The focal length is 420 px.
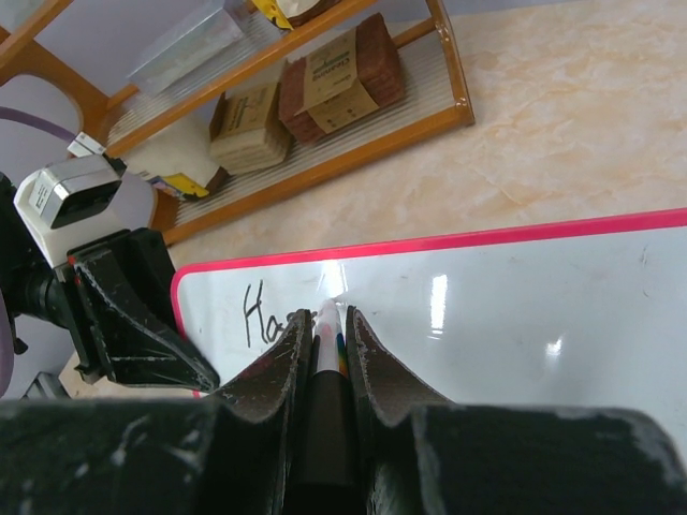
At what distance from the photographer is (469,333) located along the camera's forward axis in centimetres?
18.7

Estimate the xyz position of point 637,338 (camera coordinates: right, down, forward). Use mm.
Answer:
(108, 28, 153)

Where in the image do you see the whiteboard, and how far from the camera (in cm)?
(515, 311), 17.4 cm

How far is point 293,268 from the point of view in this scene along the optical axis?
234 mm

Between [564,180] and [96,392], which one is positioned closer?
[564,180]

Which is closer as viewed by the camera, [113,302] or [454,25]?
[113,302]

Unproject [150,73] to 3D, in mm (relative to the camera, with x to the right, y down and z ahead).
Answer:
(-240, -235, 520)

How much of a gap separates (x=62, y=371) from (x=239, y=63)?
567 millimetres

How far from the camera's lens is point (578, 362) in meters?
0.165

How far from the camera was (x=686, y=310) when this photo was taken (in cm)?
14.4

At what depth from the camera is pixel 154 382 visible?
303 mm

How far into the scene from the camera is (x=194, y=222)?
0.615 meters

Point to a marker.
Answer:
[325, 359]

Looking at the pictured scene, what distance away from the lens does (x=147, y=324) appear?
0.931 ft

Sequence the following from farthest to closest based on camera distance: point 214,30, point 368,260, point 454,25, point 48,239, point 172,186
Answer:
point 172,186 > point 454,25 > point 214,30 > point 48,239 > point 368,260

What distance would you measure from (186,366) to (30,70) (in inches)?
19.26

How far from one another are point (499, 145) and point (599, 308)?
0.299 m

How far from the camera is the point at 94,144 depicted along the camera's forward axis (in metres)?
0.286

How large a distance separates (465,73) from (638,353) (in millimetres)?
419
